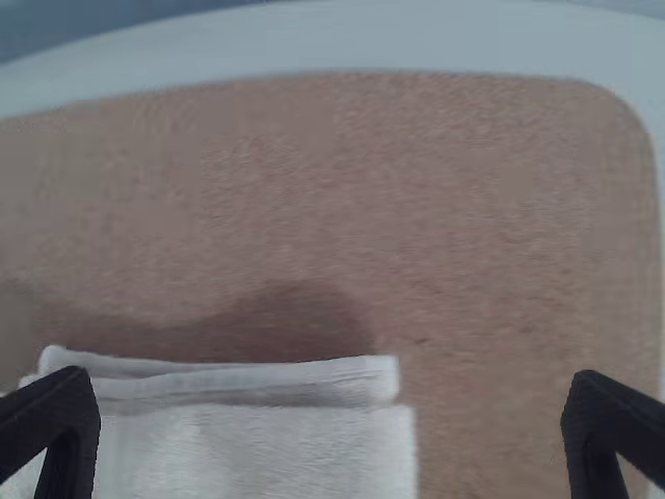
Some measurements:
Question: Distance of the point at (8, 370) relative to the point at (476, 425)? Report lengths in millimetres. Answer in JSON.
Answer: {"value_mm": 265}

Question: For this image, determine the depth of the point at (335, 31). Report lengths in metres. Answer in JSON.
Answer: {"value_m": 0.298}

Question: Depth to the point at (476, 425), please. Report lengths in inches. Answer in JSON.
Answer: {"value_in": 9.8}

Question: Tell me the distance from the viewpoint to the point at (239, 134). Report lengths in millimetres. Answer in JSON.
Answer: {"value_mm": 290}

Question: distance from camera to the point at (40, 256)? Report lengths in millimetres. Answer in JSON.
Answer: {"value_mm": 293}

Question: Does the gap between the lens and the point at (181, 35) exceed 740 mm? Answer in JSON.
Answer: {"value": false}

